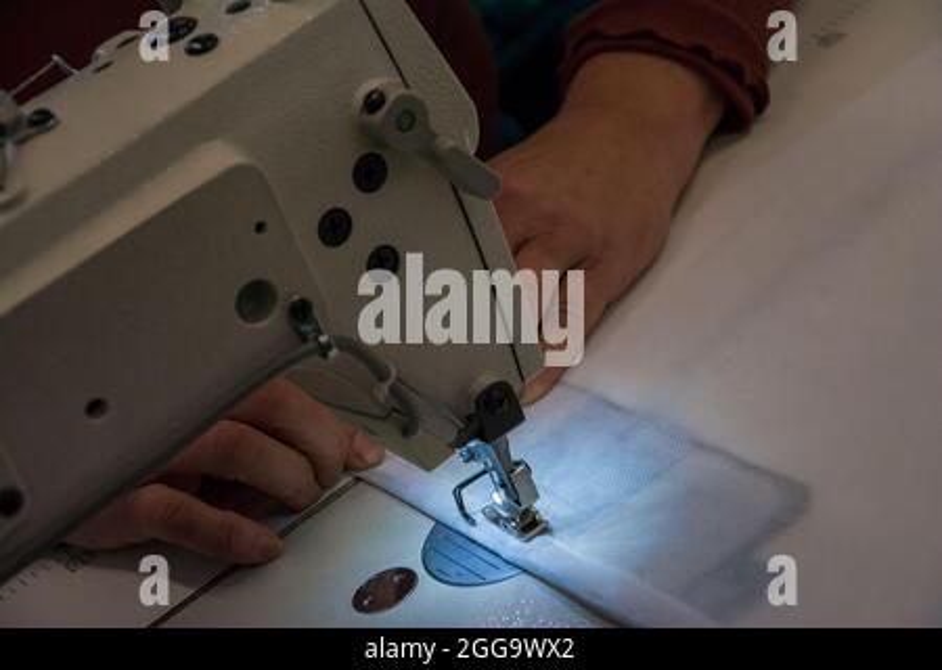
The estimate for the length of the presser foot at 505,490 is 4 centimeters.
In the real scene, the metal lever at 421,139 and the presser foot at 505,490 are separated by 15 centimeters, point to point.
Relative to the camera, the metal lever at 421,139 sits at a depth of 60 centimeters.
